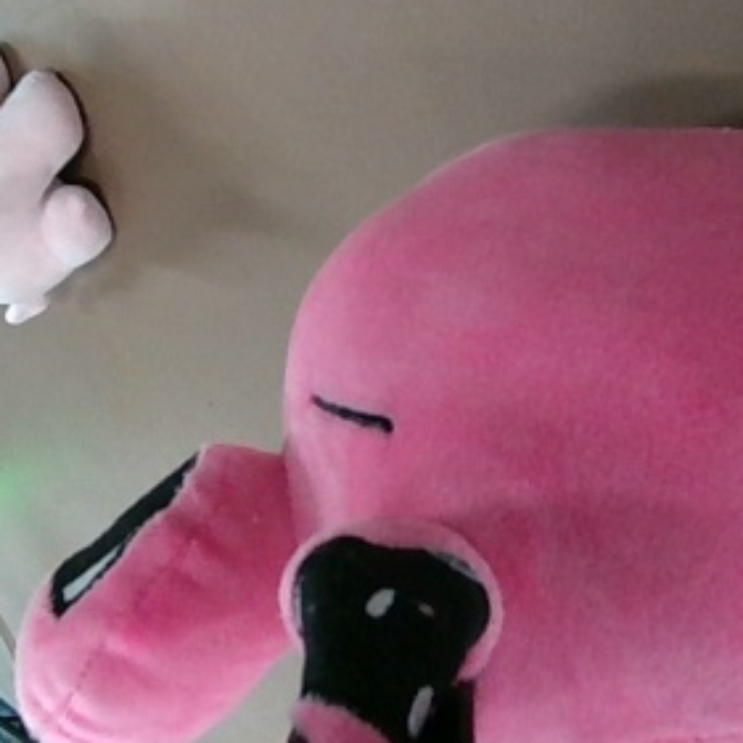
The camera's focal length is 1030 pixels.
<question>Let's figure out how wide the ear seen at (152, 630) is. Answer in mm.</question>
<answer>35 millimeters</answer>
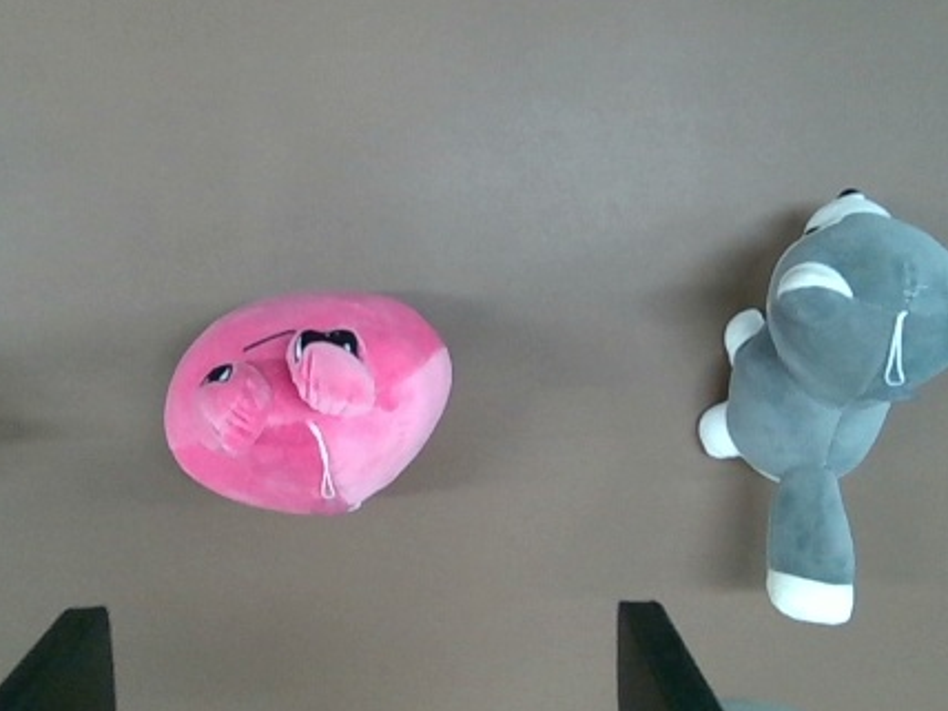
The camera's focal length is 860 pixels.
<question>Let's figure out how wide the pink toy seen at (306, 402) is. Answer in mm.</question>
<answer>175 millimeters</answer>
